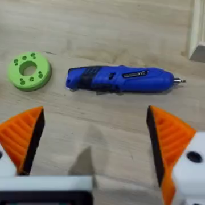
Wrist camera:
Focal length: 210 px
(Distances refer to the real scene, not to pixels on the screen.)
- what is distance between the spot at pixel 103,102 and the spot at pixel 16,25
- 29.8 centimetres
- Along the viewing direction, how far away is the spot at pixel 102,92?
- 42.0 centimetres
- Looking at this photo, what's the depth of the spot at pixel 103,102?
- 41.7 centimetres
- How far does the camera sit from the spot at pixel 53,10?
- 51.1 centimetres
- What's the range from the camera to the spot at pixel 15,110?
- 41.4 centimetres
- how far away is the spot at pixel 12,33 from the camera in this shot
- 48.7 centimetres
- Please determine how far apart the spot at pixel 12,33 and the spot at pixel 102,92 are.
- 26.8 centimetres
- Let me know whether the spot at pixel 16,25 is farther from the camera than 100 centimetres. Reply YES or NO.
- NO
